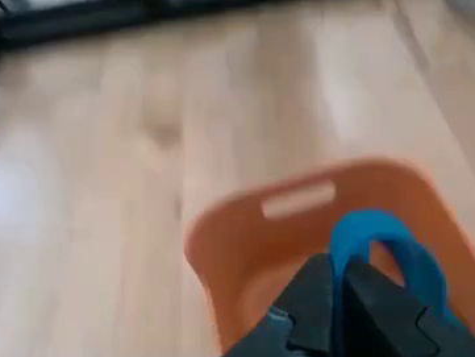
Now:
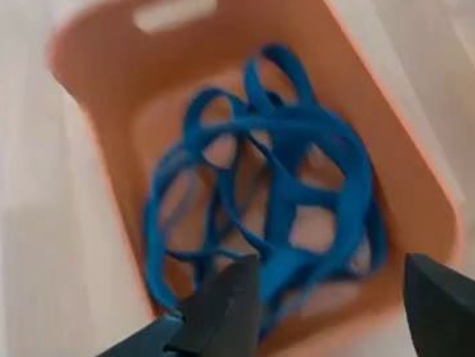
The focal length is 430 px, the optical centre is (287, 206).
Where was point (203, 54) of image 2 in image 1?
[315, 234]
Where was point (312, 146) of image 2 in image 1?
hidden
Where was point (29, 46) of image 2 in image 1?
[157, 208]
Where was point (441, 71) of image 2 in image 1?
out of view
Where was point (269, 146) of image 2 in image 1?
hidden
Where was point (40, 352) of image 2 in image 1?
out of view
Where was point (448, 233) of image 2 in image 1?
out of view
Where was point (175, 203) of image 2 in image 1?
out of view
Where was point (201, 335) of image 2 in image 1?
on the gripper
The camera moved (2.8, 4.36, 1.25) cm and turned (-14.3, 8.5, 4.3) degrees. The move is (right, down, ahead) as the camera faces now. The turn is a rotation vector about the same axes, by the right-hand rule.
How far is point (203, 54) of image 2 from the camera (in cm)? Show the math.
In image 1: (315, 234)
Lens distortion: small
Without the rotation = (315, 234) rotated by (14.3, -8.5, -4.3) degrees = (249, 126)
Disparity in y = 126 − 54 = 72 px
Pixels from centre = 126 − 206 = -80 px
Depth = (focal length × move down − pixels from centre × move ahead) / disparity = (430 × 4.36 − (-80) × 1.25) / 72 = (1874.8 − (-100)) / 72 = 1974.8 / 72 = 27.4 cm
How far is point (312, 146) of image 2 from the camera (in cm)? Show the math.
In image 1: hidden, so can't triangulate
Estimated depth ≈ 26.8 cm
